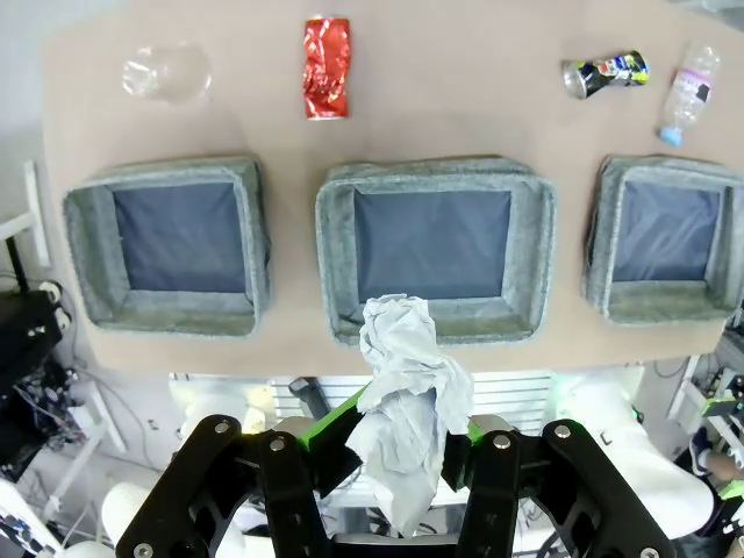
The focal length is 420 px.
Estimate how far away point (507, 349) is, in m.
0.63
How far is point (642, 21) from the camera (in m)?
0.42
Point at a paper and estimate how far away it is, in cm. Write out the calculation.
Position in the image: (416, 398)
Opposite edges: (358, 409), (467, 423)
Size in pixels = √((467 − 358)² + (423 − 409)²) = 110 px
Actual size ≈ 3.2 cm
Depth = focal length × actual size / size in pixels = 420 × 3.2 / 110 = 12.2 cm
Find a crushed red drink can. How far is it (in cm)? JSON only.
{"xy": [327, 34], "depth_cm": 41.8}
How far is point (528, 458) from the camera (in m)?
0.10
